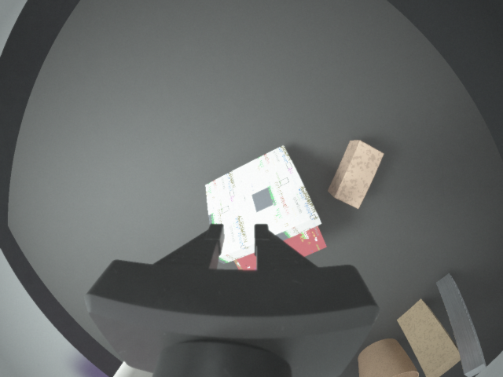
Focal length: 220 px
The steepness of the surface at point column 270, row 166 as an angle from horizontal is 48 degrees.
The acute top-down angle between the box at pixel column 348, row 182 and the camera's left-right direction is 68 degrees.
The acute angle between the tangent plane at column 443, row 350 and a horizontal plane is 90 degrees.
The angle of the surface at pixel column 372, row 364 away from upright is 7 degrees.
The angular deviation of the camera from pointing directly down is 14 degrees.
